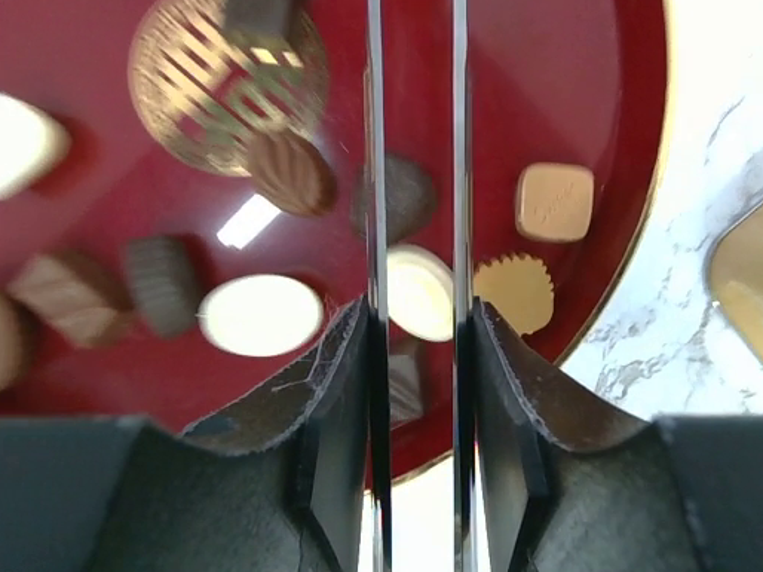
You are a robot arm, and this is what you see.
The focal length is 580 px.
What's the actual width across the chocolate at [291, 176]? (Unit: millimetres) Probably around 23 mm.
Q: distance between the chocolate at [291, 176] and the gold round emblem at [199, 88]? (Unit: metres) I get 0.052 m.
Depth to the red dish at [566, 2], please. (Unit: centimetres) That's 20.8 cm.
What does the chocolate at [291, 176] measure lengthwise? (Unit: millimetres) That's around 35 mm.
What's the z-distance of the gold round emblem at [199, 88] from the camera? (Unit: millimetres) 209 mm.
